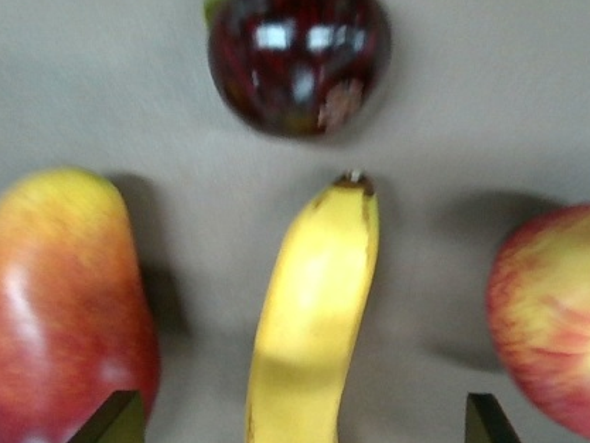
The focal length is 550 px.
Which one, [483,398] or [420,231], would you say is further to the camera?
[420,231]

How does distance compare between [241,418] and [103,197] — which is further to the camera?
[241,418]

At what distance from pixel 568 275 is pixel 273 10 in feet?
0.378

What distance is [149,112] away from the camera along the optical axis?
226 millimetres

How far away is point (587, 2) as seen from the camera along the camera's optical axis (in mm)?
194

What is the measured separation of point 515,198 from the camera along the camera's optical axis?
0.207 m

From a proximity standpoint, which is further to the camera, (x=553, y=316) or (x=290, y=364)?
(x=290, y=364)

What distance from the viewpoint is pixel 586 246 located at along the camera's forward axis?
151 millimetres

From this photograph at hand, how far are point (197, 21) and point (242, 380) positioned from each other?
147 millimetres

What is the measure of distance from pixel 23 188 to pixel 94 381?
0.230 feet

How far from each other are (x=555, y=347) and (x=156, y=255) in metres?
0.157

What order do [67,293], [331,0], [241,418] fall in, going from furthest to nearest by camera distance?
1. [241,418]
2. [67,293]
3. [331,0]

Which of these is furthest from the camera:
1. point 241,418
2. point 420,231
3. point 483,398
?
point 241,418

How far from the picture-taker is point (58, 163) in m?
0.234

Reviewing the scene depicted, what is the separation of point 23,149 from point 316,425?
0.535 feet

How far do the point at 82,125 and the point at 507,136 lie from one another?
0.170m

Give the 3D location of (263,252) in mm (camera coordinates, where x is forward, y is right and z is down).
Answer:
(226, -12, 13)

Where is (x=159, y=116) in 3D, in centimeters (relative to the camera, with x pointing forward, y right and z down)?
(22.5, -5.4, -4.2)

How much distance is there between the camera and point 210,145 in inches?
8.81

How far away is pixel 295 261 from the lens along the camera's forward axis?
0.191 m

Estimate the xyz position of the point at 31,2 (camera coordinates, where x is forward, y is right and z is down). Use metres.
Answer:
(0.226, -0.105, -0.088)

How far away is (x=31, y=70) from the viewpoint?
23.0cm

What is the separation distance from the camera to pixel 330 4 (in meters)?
0.163
